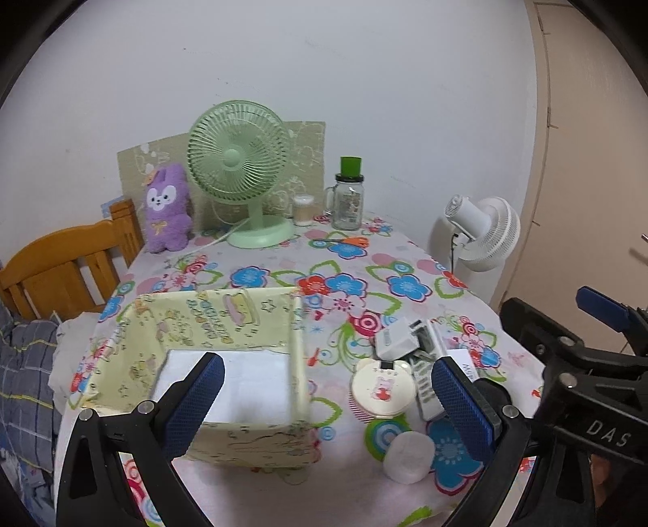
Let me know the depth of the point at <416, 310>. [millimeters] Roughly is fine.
378
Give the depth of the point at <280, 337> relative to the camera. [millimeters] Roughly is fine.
281
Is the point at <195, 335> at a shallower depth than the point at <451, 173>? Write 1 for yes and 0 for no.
1
